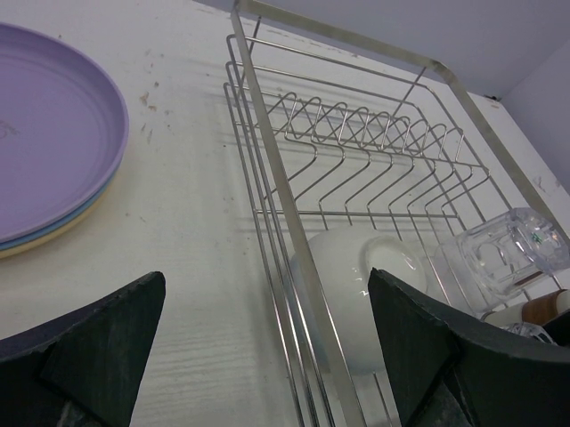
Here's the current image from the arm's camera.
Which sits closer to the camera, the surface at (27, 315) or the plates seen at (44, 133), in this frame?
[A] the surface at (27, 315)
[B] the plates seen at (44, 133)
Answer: A
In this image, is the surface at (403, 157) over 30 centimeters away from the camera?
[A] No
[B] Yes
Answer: B
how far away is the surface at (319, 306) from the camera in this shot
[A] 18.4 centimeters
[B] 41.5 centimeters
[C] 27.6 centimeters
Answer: A
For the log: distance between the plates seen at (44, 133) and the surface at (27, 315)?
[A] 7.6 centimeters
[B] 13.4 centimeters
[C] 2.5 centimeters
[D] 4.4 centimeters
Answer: B
